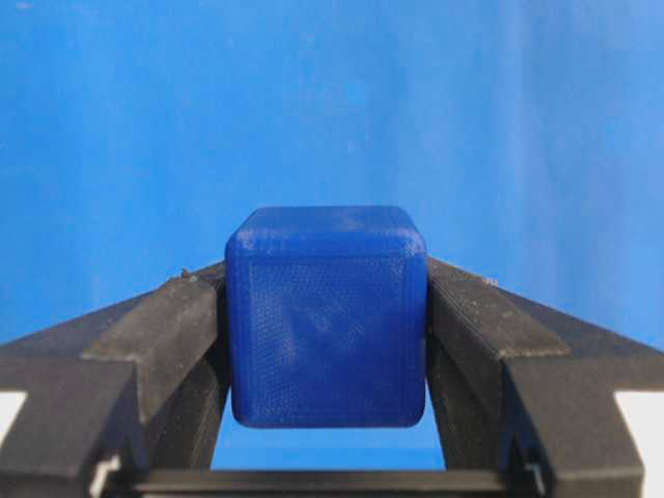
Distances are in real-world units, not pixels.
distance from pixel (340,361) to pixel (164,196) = 0.23 m
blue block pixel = (327,316)
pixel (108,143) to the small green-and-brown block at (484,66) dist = no small green-and-brown block in this image
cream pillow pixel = not visible
